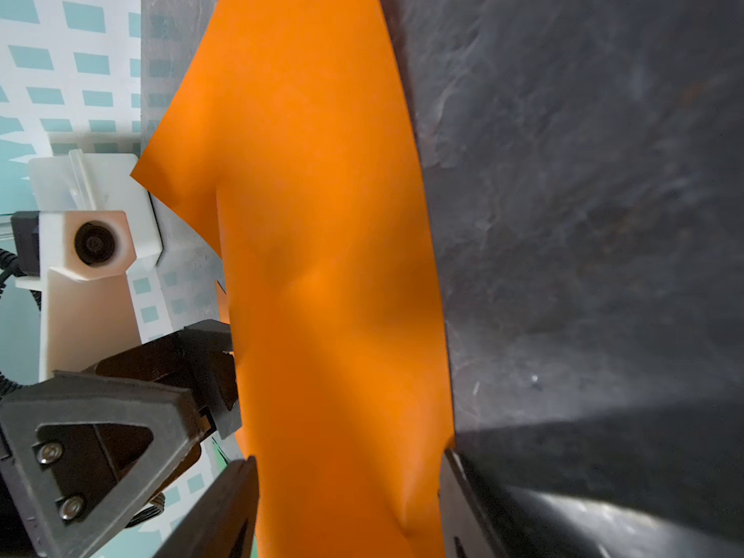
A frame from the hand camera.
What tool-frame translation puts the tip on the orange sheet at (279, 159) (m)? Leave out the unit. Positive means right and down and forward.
(-0.022, -0.075, 0.056)
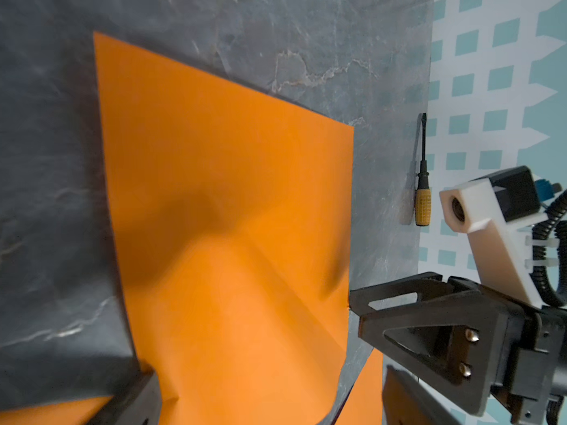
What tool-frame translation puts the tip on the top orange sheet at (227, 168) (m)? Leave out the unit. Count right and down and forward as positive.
(-0.016, -0.060, 0.054)
